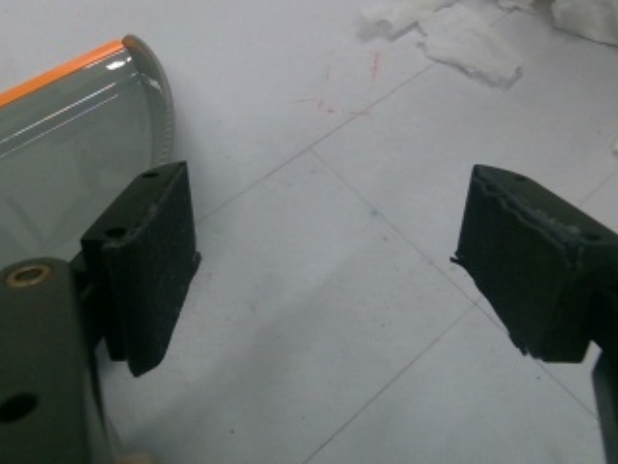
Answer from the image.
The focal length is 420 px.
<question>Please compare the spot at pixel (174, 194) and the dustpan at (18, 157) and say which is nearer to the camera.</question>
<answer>Looks like the spot at pixel (174, 194).</answer>
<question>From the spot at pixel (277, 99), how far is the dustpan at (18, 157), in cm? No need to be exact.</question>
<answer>The distance is about 12 centimetres.</answer>
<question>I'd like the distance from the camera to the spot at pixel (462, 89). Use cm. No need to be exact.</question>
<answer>Roughly 20 centimetres from the viewpoint.</answer>
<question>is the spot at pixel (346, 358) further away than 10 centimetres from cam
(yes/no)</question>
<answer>Yes</answer>
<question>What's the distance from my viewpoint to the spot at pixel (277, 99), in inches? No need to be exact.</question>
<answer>It's 8 inches away.</answer>
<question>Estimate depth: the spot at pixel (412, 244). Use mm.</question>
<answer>Its depth is about 160 millimetres.</answer>
